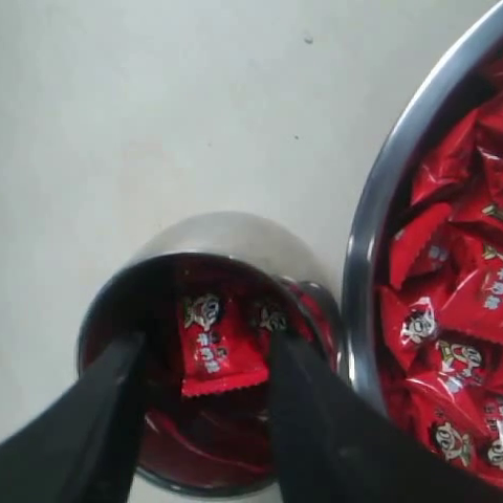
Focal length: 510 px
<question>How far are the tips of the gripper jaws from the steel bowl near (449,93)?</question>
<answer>10.4 cm.</answer>
